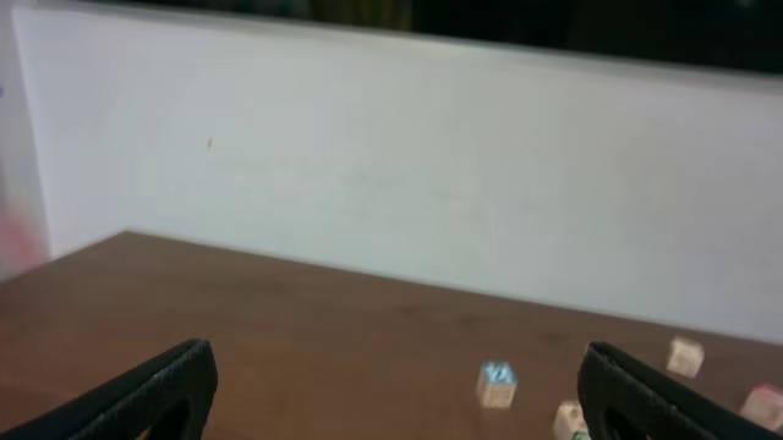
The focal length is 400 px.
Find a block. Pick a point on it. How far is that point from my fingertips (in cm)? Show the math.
Where the fingertips would meet: pixel (390, 361), depth ≈ 9.5 cm
Block: pixel (496, 389), depth ≈ 40.0 cm
Forward = object depth - fingertip depth = 40.0 - 9.5 = 30.5 cm
Right of the fingertips ≈ 10.3 cm
Down from the fingertips ≈ 13.7 cm
Straight-line distance = √(forward² + right² + down²) = √(30.5² + 10.3² + 13.7²) = 35.0 cm
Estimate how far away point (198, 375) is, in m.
0.088
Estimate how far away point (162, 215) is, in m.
0.729
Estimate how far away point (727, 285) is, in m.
0.610
